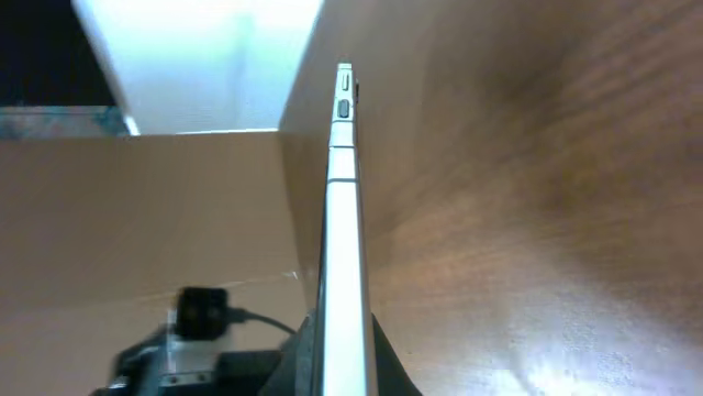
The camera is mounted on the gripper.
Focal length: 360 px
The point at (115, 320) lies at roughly 0.78 m from the camera.
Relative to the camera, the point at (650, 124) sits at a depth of 0.19 m.
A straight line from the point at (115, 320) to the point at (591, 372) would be 0.88 m long.
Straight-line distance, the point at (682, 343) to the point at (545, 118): 0.15 m.
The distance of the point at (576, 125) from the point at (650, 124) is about 0.04 m.
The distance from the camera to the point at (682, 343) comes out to 0.19 m.
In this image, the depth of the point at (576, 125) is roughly 0.23 m.
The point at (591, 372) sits 0.23 m from the camera.
